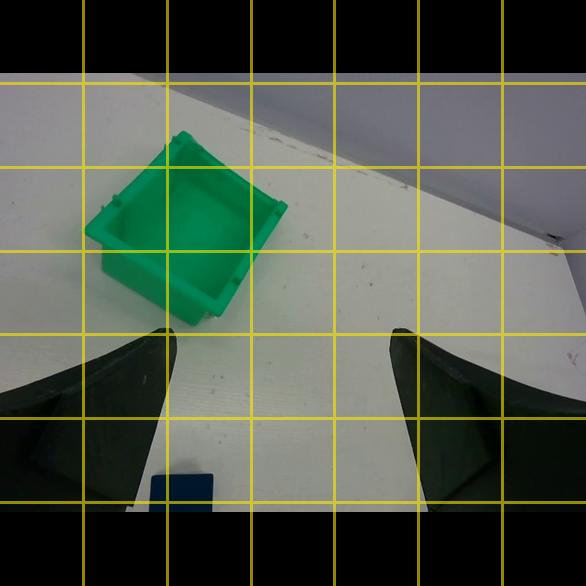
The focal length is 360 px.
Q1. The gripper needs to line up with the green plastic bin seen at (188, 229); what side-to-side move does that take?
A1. It comes to 112mm to the left.

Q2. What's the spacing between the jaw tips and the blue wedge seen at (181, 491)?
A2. 202mm.

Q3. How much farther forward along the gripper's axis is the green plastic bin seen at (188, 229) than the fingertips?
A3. Around 235mm to go.

